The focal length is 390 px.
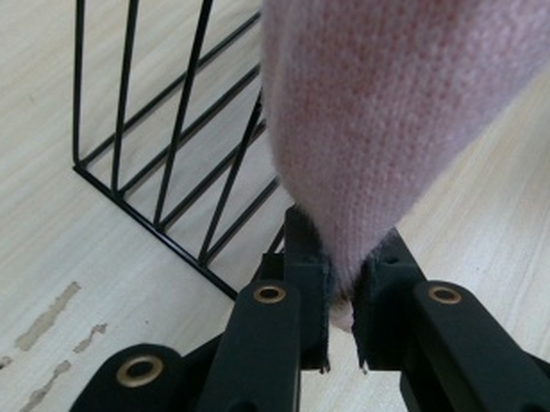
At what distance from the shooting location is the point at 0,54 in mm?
270

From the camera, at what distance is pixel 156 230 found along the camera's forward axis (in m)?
0.225

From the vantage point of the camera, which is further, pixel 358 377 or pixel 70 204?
pixel 70 204

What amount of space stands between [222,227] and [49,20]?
0.655 ft

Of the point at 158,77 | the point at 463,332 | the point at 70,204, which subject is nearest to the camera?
the point at 463,332

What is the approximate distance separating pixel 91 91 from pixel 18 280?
0.127 metres

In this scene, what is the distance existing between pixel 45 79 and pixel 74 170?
2.91 inches

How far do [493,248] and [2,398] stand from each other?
0.280 metres

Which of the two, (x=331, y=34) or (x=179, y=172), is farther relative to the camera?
(x=179, y=172)

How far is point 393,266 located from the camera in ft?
0.261

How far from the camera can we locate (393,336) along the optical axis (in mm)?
81

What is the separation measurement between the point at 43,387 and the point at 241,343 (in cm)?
18.4

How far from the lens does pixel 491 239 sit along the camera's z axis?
0.783ft

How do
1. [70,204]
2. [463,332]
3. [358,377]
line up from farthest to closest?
[70,204]
[358,377]
[463,332]

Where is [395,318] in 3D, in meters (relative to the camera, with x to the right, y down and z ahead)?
(0.026, 0.024, 0.080)

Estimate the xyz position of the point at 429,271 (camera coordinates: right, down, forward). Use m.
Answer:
(0.094, 0.040, 0.229)

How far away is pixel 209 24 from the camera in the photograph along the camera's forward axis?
0.955ft

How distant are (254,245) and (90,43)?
186 millimetres

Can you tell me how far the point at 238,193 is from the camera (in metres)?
0.240

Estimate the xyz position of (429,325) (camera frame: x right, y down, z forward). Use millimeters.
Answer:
(26, 20, 64)

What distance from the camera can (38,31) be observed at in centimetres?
27.9

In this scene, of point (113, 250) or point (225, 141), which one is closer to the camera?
point (113, 250)

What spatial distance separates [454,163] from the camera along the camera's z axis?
0.259 metres
